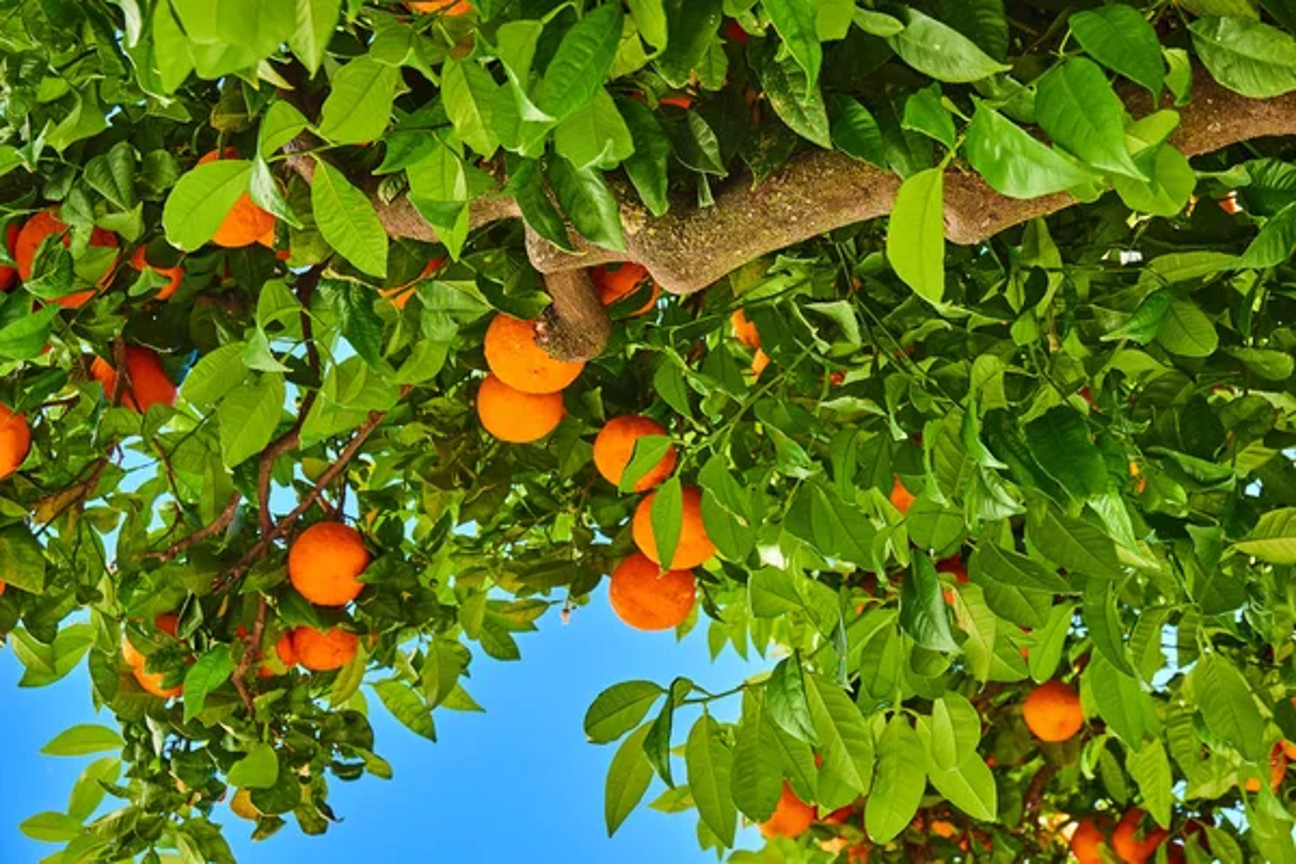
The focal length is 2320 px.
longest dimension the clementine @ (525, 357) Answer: 0.07 m
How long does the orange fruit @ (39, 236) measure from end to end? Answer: 0.08 m
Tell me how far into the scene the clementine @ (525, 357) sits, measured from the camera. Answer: 1.75 m
